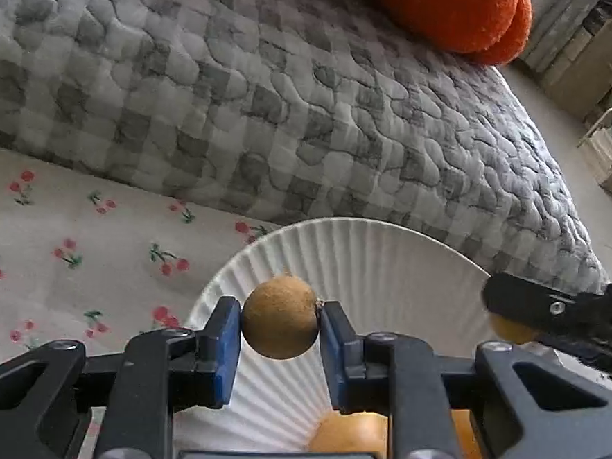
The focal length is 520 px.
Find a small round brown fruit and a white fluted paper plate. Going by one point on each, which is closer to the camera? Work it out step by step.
Small round brown fruit: at (280, 311), depth: about 14.0 cm
White fluted paper plate: at (396, 280), depth: about 24.2 cm
Depths: 14.0 < 24.2
Answer: small round brown fruit
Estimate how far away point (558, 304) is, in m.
0.164
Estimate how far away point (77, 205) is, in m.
0.221
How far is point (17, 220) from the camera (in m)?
0.203
